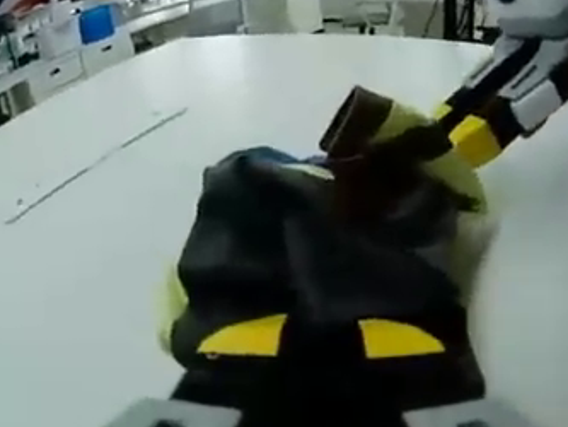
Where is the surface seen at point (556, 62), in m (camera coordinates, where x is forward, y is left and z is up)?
(0.169, -0.177, 0.094)

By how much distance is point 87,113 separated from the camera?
0.586m

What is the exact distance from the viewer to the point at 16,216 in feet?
1.094

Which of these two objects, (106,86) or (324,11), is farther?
(324,11)

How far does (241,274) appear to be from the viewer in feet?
0.493

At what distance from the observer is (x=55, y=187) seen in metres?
0.371

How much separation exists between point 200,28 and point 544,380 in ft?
9.154

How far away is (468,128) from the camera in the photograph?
0.663 feet

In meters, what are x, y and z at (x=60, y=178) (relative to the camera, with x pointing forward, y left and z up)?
(0.387, 0.280, 0.035)

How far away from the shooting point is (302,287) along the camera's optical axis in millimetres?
133

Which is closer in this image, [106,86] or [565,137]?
[565,137]

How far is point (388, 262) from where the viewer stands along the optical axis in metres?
0.136

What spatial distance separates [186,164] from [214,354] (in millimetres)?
287

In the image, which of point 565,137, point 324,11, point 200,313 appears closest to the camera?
point 200,313

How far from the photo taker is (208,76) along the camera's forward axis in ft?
2.007

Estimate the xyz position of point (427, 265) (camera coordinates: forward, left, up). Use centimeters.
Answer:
(14.0, -5.8, -2.3)

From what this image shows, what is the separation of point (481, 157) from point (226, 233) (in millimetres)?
162

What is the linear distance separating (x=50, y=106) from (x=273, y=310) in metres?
0.866

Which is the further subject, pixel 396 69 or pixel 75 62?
pixel 75 62

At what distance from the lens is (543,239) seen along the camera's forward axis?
19.3 centimetres

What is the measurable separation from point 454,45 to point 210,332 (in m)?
0.656

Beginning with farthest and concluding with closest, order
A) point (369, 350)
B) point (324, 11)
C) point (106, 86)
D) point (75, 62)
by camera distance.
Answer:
point (324, 11) → point (75, 62) → point (106, 86) → point (369, 350)

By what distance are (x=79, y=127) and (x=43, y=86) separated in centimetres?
178.7
